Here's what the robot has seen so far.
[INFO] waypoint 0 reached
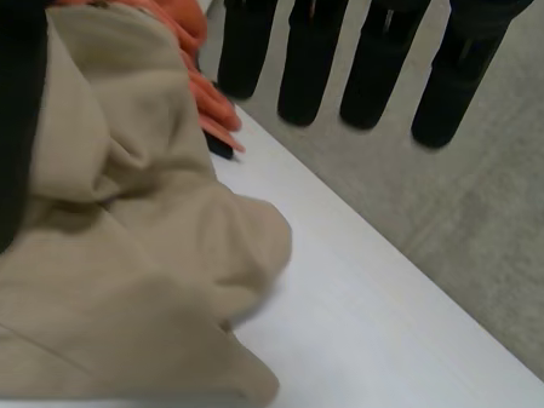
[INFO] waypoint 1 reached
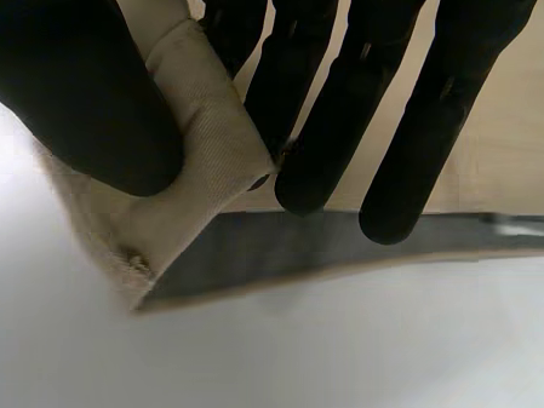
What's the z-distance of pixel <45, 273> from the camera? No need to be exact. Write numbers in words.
Twenty-one centimetres.
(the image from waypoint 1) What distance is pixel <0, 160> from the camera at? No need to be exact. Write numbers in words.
Twenty-one centimetres.
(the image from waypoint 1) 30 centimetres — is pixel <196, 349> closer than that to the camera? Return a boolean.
True
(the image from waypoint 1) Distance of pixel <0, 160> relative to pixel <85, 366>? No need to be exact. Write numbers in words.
Ten centimetres.
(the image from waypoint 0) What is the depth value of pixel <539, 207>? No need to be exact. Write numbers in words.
Fifty-eight centimetres.
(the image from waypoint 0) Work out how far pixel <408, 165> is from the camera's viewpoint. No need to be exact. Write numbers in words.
Sixty-eight centimetres.
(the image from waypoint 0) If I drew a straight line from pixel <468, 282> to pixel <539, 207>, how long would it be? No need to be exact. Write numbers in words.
Twelve centimetres.
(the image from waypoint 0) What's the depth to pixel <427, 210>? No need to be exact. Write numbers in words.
Sixty-six centimetres.
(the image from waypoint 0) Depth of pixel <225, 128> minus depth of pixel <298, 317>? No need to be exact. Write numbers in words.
Twenty-two centimetres.
